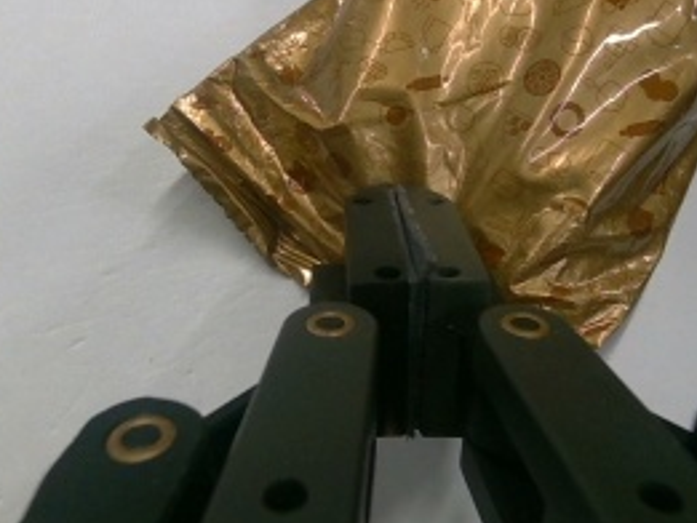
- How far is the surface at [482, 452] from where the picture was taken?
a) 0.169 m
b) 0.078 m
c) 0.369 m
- b
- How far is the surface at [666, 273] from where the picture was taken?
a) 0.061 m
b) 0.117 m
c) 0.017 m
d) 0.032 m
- b
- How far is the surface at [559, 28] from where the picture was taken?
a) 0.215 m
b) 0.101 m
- b
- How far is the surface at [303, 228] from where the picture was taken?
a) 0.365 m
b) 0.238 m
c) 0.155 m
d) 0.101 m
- d
